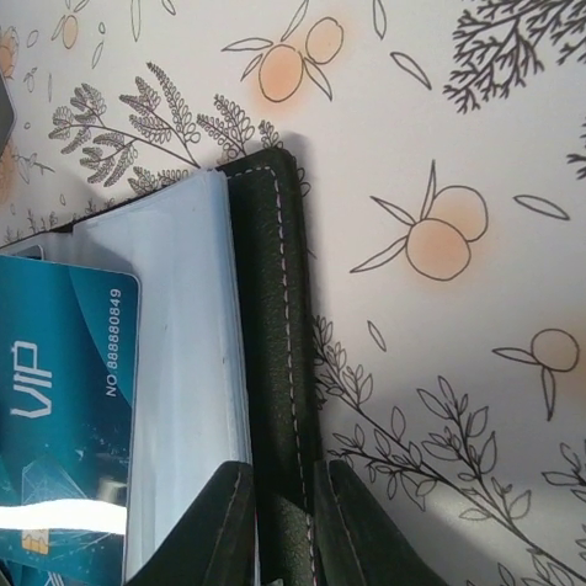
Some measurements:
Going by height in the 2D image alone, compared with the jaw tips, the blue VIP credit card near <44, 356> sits higher.
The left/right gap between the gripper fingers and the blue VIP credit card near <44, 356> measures 0.06 m to the left.
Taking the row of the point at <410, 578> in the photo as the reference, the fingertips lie above it.
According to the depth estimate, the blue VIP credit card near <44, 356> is 0.13 m from the camera.
